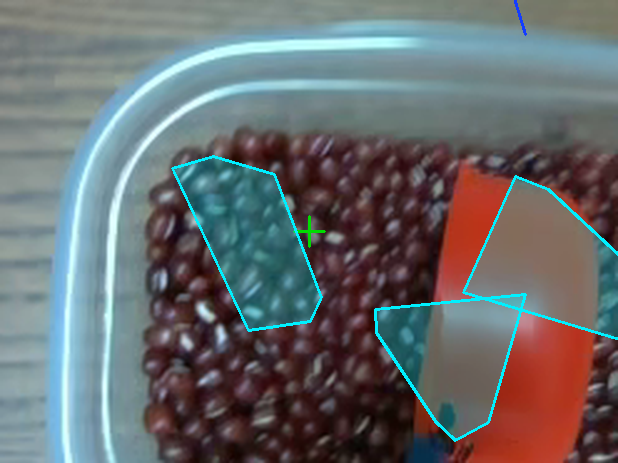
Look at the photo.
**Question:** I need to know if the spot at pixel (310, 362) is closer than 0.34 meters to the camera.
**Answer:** Yes

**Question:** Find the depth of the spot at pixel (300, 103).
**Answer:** 0.177 meters

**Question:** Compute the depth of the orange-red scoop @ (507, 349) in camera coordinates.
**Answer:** 0.140 meters

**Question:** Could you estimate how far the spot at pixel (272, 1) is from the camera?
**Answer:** 0.242 meters

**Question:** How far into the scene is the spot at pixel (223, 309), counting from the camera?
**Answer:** 0.181 meters

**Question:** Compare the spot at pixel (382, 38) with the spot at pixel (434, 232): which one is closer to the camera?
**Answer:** The spot at pixel (382, 38)

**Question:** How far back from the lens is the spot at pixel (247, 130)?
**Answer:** 0.183 meters

